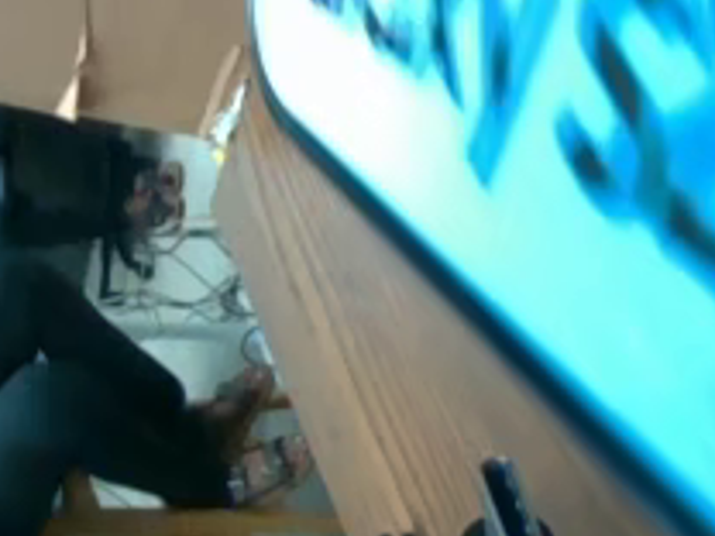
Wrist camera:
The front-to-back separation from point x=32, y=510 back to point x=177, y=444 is 32cm.
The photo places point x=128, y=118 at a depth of 89cm.
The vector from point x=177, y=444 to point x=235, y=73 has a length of 151cm.
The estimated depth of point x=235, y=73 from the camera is 89cm.
